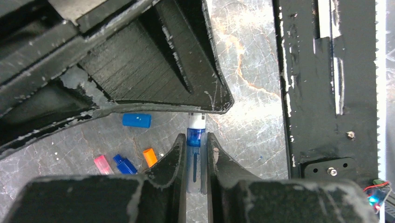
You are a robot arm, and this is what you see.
Is it more than 62 centimeters from the camera to the point at x=148, y=163? Yes or no?
No.
What's the range from the camera to the white barrel at x=195, y=120? Tell me briefly.
Close to 12.3 centimeters.
Let me check the distance from the point at x=122, y=158 to the white barrel at x=195, y=120. Tell me briefly.
About 16.8 centimeters.
I'd like to know the distance between the point at x=89, y=113 and the point at x=326, y=129. Answer in a sentence.
It comes to 27.6 centimeters.
Of the two, the point at x=326, y=129 and the point at x=89, y=113, which one is farther back? Answer in a sentence.
The point at x=326, y=129, it's more distant.
How far away from the viewer does the point at x=383, y=54 sit? Answer in a sentence.
It's 24.5 centimeters away.
Compared with the point at x=122, y=158, is the point at x=40, y=129 closer to the camera? Yes or no?
Yes.
